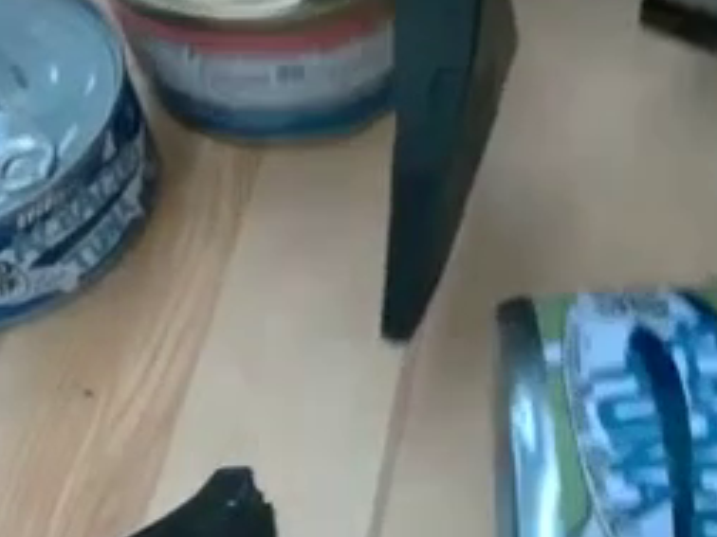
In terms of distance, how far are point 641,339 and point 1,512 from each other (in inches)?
5.48

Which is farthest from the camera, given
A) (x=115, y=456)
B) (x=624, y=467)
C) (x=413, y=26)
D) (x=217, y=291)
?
(x=217, y=291)

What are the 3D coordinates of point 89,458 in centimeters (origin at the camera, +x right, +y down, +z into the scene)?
(-5.4, 3.9, 19.1)

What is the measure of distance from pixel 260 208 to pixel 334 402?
57mm

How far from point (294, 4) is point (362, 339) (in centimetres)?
7.4

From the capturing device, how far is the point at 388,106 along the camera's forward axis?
9.40 inches

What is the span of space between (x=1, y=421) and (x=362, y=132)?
109mm

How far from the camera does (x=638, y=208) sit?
0.718 feet

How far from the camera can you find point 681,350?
9.7 centimetres

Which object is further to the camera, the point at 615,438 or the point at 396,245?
the point at 396,245

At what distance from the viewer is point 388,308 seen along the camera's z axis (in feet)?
0.558

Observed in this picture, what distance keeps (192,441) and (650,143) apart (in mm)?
133

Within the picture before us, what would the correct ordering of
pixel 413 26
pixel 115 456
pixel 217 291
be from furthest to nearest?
pixel 217 291, pixel 115 456, pixel 413 26

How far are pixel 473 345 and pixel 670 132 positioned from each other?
0.082 m

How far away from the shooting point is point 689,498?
0.087 metres

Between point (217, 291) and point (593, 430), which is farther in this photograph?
point (217, 291)

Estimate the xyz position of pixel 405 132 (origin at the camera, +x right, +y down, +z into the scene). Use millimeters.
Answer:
(9, -24, 165)

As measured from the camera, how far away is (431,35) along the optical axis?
6.37 inches

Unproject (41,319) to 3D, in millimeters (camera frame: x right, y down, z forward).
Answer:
(-70, 12, 212)

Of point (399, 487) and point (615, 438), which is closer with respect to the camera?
point (615, 438)

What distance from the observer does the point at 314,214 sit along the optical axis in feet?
0.737

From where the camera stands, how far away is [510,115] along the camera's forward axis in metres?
0.239

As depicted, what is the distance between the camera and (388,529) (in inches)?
6.93
